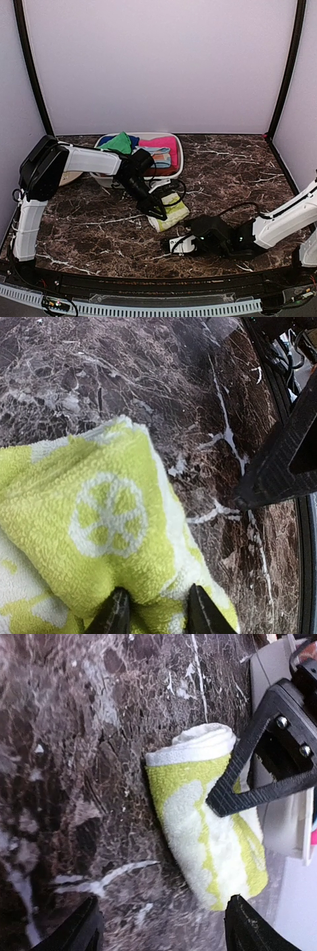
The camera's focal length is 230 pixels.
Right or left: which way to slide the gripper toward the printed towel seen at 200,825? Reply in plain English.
My answer: right.

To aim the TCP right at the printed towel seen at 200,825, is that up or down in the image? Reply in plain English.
The answer is up.

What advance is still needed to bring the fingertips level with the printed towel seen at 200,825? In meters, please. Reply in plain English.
Around 0.044 m forward.

